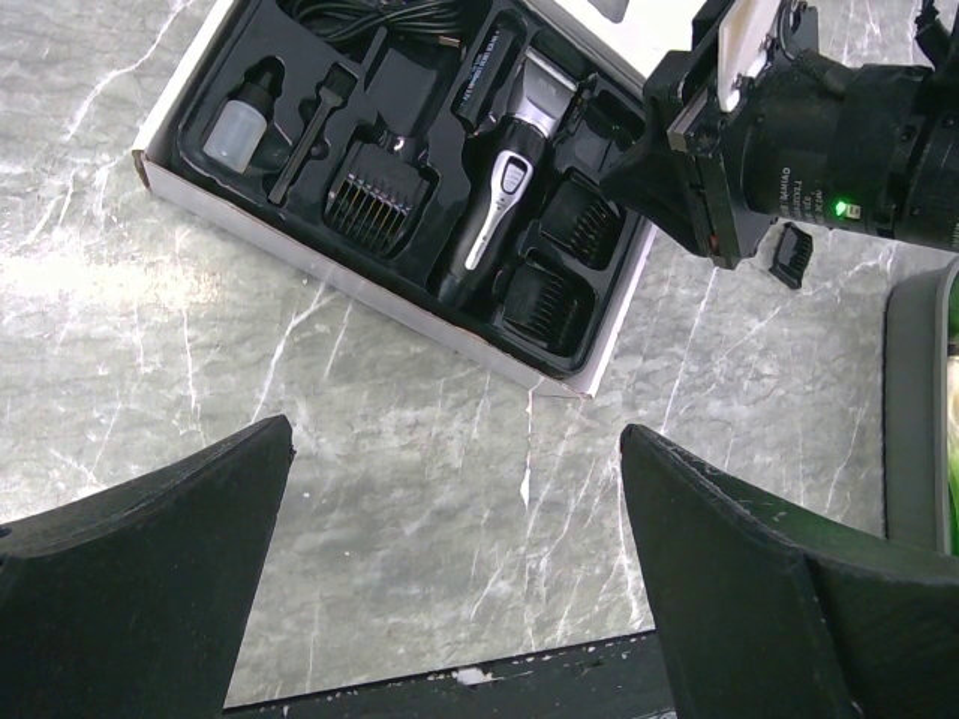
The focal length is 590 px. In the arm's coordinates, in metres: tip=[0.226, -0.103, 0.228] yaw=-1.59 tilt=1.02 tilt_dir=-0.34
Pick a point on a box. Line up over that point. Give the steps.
Box: at (574, 375)
Going straight down, the gripper lands at: (302, 411)
Error right in the image ≈ 0.151 m
Error up in the image ≈ 0.023 m
Image right, in the arm's axes = (cos(yaw), sin(yaw)) = (cos(-1.59), sin(-1.59)) = (-0.019, -1.000)
Image up, in the arm's axes = (-sin(yaw), cos(yaw)) = (1.000, -0.019)
Move = error right × image right + error up × image up = 0.151 × (-0.019, -1.000) + 0.023 × (1.000, -0.019) = (0.020, -0.151) m
Target = tip + move = (0.226, -0.103) + (0.020, -0.151) = (0.246, -0.254) m
Distance to move = √(0.020² + (-0.151)²) = 0.152 m
Lined up before the move (within 0.02 m)? 0.152 ≥ 0.02, so no
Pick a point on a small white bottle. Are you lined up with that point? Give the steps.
Small white bottle: at (237, 134)
Going straight down, the gripper lands at: (302, 411)
Error right in the image ≈ -0.046 m
Error up in the image ≈ 0.135 m
Image right, in the arm's axes = (cos(yaw), sin(yaw)) = (cos(-1.59), sin(-1.59)) = (-0.019, -1.000)
Image up, in the arm's axes = (-sin(yaw), cos(yaw)) = (1.000, -0.019)
Move = error right × image right + error up × image up = -0.046 × (-0.019, -1.000) + 0.135 × (1.000, -0.019) = (0.136, 0.043) m
Target = tip + move = (0.226, -0.103) + (0.136, 0.043) = (0.362, -0.060) m
Distance to move = √(0.136² + 0.043²) = 0.143 m
Lined up (within 0.02 m)? 0.143 ≥ 0.02, so no
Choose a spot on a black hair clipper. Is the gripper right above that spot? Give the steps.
Black hair clipper: at (541, 98)
Going straight down, the gripper lands at: (302, 411)
Error right in the image ≈ 0.130 m
Error up in the image ≈ 0.197 m
Image right, in the arm's axes = (cos(yaw), sin(yaw)) = (cos(-1.59), sin(-1.59)) = (-0.019, -1.000)
Image up, in the arm's axes = (-sin(yaw), cos(yaw)) = (1.000, -0.019)
Move = error right × image right + error up × image up = 0.130 × (-0.019, -1.000) + 0.197 × (1.000, -0.019) = (0.195, -0.134) m
Target = tip + move = (0.226, -0.103) + (0.195, -0.134) = (0.421, -0.237) m
Distance to move = √(0.195² + (-0.134)²) = 0.237 m
Lined up (within 0.02 m)? 0.237 ≥ 0.02, so no
